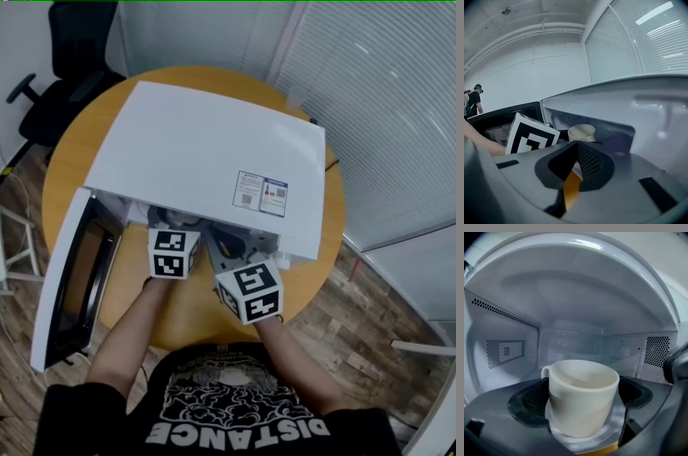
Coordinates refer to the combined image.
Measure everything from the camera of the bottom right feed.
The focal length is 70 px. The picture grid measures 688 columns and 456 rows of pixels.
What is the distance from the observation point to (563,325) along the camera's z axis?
0.270 meters

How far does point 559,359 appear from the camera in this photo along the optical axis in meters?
0.287

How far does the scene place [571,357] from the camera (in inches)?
11.44

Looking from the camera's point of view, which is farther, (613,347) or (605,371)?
(613,347)

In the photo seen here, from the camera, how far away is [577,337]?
28.6 cm

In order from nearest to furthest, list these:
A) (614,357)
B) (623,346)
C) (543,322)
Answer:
(623,346)
(614,357)
(543,322)

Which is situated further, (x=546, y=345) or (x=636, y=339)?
(x=546, y=345)

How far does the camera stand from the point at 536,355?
263 millimetres

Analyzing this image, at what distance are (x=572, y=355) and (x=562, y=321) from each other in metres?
0.150

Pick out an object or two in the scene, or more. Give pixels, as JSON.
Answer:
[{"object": "cream cup", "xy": [582, 385]}, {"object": "round glass plate", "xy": [615, 424]}]

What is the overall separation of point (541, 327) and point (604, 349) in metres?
0.292

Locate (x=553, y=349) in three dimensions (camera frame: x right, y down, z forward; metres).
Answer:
(-0.097, 0.022, 0.283)

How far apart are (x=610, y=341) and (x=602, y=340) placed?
0.053 metres

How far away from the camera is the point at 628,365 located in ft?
0.462

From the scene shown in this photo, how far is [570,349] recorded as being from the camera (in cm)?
28.8

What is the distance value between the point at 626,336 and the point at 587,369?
0.514 feet

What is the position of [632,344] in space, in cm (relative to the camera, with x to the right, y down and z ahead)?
(14.8, 0.2, 13.8)

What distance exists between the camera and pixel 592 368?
0.104 meters
